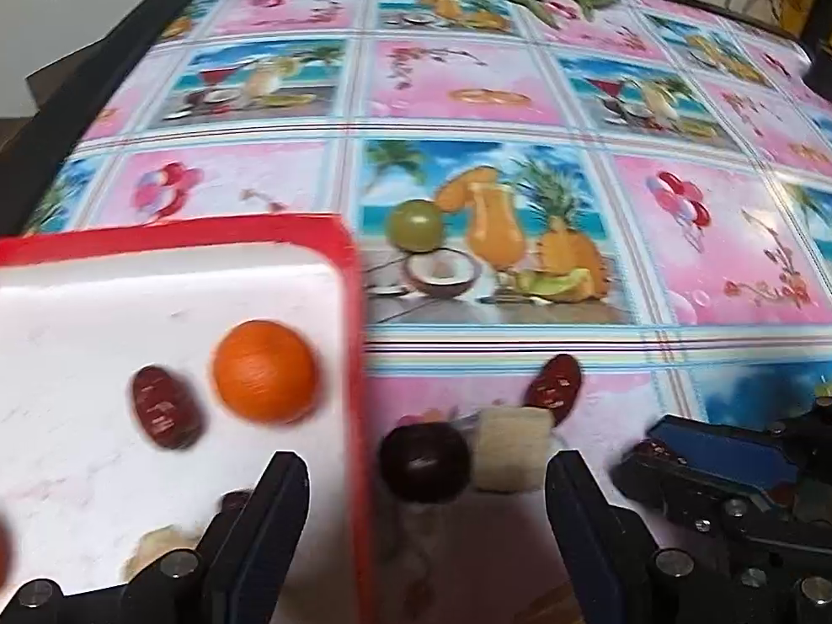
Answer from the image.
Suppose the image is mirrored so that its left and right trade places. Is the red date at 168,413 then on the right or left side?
Right.

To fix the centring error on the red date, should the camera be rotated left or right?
Left.

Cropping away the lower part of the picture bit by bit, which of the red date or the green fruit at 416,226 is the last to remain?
The green fruit.

